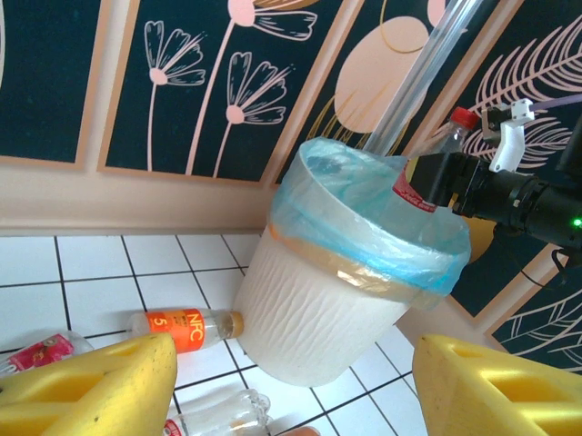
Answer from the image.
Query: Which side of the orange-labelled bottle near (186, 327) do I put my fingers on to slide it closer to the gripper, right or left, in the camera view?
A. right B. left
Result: B
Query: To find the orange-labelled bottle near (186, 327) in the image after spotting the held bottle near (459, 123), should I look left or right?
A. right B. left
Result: B
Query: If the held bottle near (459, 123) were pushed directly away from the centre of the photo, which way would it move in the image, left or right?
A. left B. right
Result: B
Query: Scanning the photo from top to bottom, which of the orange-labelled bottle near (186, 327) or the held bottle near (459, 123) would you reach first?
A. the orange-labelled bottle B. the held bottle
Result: B
